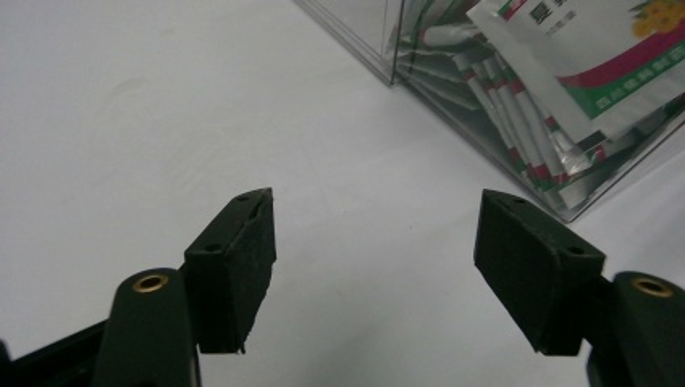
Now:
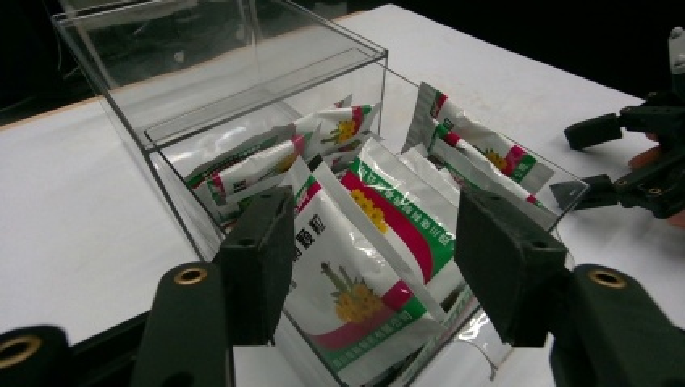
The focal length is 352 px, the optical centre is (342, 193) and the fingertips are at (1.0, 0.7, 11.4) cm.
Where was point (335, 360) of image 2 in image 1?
[601, 99]
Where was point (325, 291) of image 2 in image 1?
[622, 9]
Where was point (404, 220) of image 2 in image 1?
out of view
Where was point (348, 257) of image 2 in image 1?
out of view
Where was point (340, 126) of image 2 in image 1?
out of view
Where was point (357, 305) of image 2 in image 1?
[675, 8]
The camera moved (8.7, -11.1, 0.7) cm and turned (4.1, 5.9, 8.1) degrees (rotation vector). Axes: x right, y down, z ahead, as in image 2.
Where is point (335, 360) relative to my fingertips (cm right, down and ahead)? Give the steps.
Same point in image 1: (601, 99)
Lens distortion: small
Without the rotation = (601, 99) rotated by (-4.1, -5.9, -8.1) degrees = (532, 100)
Parallax in y = 100 - 360 = -260 px
Pixels from centre = 100 - 193 = -93 px
Depth = (focal length × move down - pixels from centre × move ahead) / parallax = (352 × (-11.1) - (-93) × 0.7) / (-260) = (-3907.2 - (-65.1)) / (-260) = -3842.1 / (-260) = 14.8 cm
Right of the camera = (x - centre x) × depth / focal length = (335 - 342) × 14.8 / 352 = -0.3 cm
Down from the camera = (y - centre y) × depth / focal length = (360 - 193) × 14.8 / 352 = 7.0 cm
Offset = (right, down, depth) - fingertips = (-0.3, 7.0, 14.8) - (1.0, 0.7, 11.4) = (-1.3, 6.3, 3.4) cm
Is that point where the fingertips would close? no
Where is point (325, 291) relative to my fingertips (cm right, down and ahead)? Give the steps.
Same point in image 1: (622, 9)
Lens distortion: small
Without the rotation = (622, 9) rotated by (-4.1, -5.9, -8.1) degrees = (535, 20)
Parallax in y = 20 - 291 = -271 px
Pixels from centre = 20 - 193 = -173 px
Depth = (focal length × move down - pixels from centre × move ahead) / parallax = (352 × (-11.1) - (-173) × 0.7) / (-271) = (-3907.2 - (-121.1)) / (-271) = -3786.1 / (-271) = 14.0 cm
Right of the camera = (x - centre x) × depth / focal length = (325 - 342) × 14.0 / 352 = -0.7 cm
Down from the camera = (y - centre y) × depth / focal length = (291 - 193) × 14.0 / 352 = 3.9 cm
Offset = (right, down, depth) - fingertips = (-0.7, 3.9, 14.0) - (1.0, 0.7, 11.4) = (-1.7, 3.2, 2.6) cm
Is that point where the fingertips would close? no
